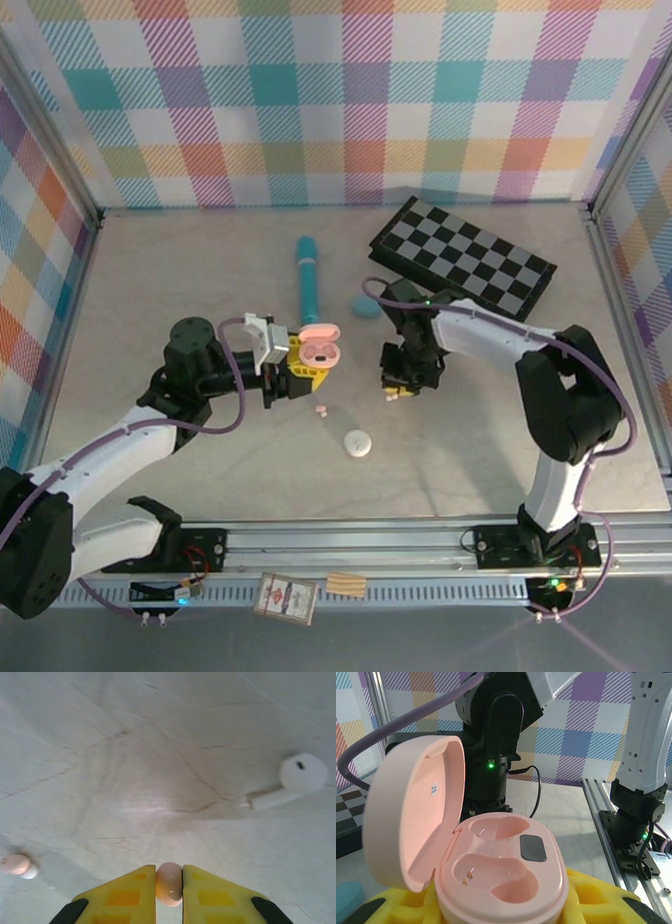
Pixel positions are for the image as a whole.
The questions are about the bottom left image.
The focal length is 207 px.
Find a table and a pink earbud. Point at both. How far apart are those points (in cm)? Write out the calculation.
Table: at (157, 751), depth: about 9.8 cm
Pink earbud: at (169, 880), depth: about 8.1 cm
Gap across the image: about 5.5 cm
Depth gap = 9.8 - 8.1 = 1.7 cm
Straight-line distance = sqrt(gap across the image^2 + depth gap^2) = sqrt(5.5^2 + 1.7^2) = 5.8 cm
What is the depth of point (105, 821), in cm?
12.7
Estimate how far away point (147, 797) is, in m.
0.112
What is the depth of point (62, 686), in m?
0.092
